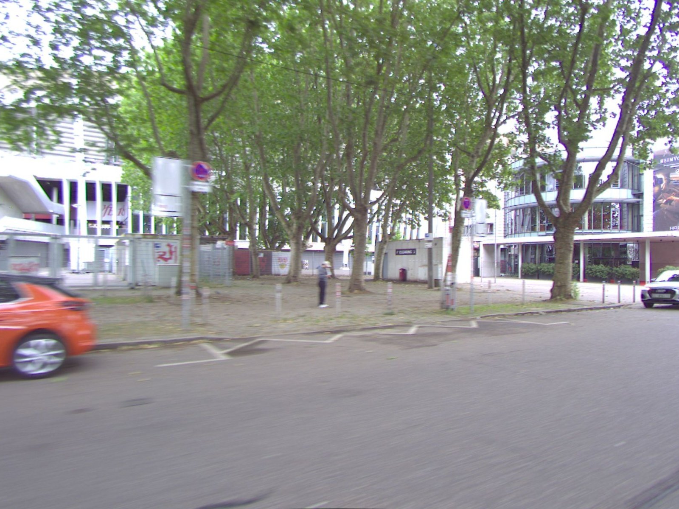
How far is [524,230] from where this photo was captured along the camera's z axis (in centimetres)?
5179

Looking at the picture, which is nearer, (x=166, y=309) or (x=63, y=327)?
(x=63, y=327)

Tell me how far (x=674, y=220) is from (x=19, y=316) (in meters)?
54.4

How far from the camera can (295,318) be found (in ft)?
37.5

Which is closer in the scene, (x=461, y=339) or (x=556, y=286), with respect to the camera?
(x=461, y=339)

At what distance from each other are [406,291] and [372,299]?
4.60m

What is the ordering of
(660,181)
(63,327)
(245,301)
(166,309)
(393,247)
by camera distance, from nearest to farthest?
1. (63,327)
2. (166,309)
3. (245,301)
4. (393,247)
5. (660,181)

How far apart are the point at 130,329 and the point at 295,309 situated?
18.1 ft

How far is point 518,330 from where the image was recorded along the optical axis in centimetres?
985

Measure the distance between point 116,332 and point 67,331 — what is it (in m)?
2.77

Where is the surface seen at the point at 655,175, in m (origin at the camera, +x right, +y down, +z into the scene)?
(33.97, -8.13, 44.90)

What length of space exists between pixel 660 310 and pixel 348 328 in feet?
38.6

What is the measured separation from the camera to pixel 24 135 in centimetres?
2095

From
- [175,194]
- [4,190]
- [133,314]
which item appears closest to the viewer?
[175,194]

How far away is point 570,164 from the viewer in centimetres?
1879

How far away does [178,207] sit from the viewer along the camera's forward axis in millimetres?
9317

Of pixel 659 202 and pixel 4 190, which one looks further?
pixel 4 190

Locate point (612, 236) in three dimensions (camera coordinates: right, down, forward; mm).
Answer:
(28133, -1718, 43169)

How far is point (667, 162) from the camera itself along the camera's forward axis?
144 ft

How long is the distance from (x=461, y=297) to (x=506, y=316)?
5892 millimetres

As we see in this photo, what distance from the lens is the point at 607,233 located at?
39.7 m

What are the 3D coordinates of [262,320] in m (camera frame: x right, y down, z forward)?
(-2.00, 1.64, 10.77)

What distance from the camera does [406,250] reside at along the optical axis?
35245 mm
